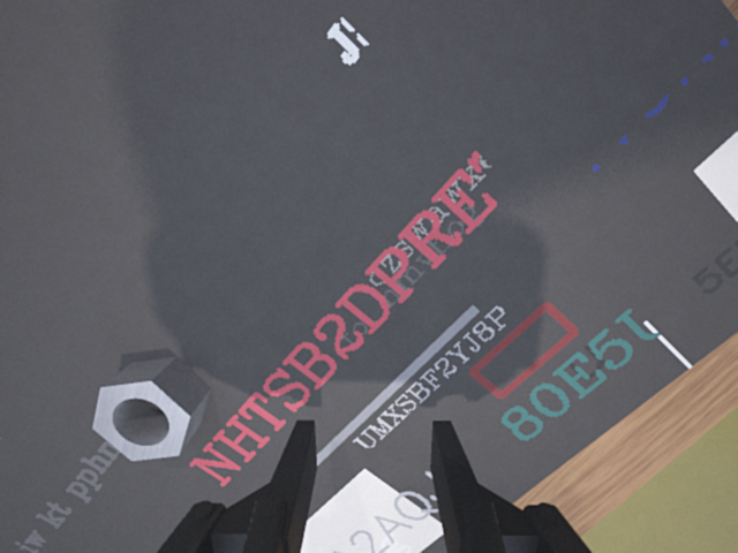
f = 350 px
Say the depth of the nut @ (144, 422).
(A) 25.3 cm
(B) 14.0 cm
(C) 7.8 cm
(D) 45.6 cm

B

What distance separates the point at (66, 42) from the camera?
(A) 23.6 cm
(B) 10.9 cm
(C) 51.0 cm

B

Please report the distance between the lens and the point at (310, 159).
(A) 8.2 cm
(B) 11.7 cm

B

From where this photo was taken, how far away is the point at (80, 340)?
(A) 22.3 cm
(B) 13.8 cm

B

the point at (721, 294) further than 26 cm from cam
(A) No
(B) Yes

A

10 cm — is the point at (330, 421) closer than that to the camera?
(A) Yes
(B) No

B

